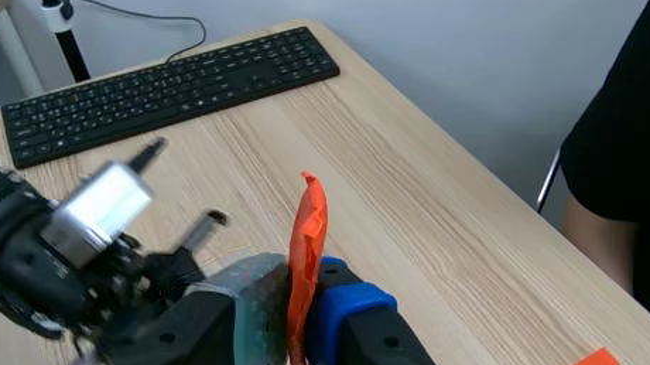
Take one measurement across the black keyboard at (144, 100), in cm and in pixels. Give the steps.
True span ~ 41.6 cm
Opposite edges: (7, 139), (324, 51)
Apparent span = sqrt((324 - 7)**2 + (139 - 51)**2) = 329 px
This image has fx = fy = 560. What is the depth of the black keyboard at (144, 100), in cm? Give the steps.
Distance = focal length * true span / apparent span = 560 * 41.6 / 329 = 70.8 cm
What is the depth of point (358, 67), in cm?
76.5
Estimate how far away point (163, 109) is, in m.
0.69
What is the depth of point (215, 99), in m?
0.70
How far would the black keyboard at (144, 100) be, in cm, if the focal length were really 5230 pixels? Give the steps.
Distance = focal length * true span / apparent span = 5230 * 41.6 / 329 = 661.3 cm
